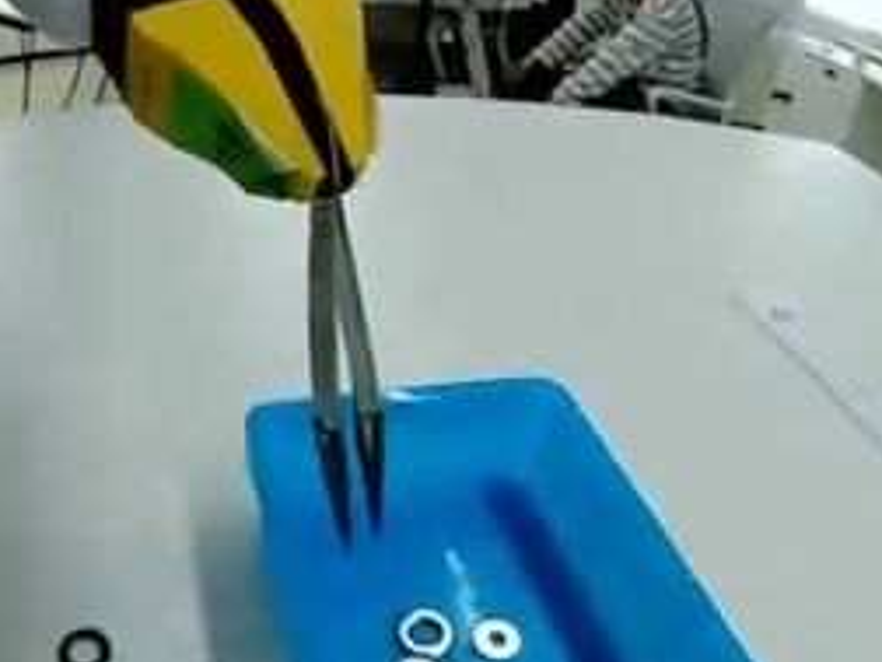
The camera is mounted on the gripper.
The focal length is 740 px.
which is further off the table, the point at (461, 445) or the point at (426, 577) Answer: The point at (461, 445)
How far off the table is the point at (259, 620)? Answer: 0mm
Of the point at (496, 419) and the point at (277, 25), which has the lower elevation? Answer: The point at (496, 419)
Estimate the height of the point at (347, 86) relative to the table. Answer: 180mm
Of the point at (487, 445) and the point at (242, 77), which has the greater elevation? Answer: The point at (242, 77)
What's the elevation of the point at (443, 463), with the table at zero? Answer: 19mm
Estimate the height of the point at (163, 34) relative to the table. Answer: 191mm
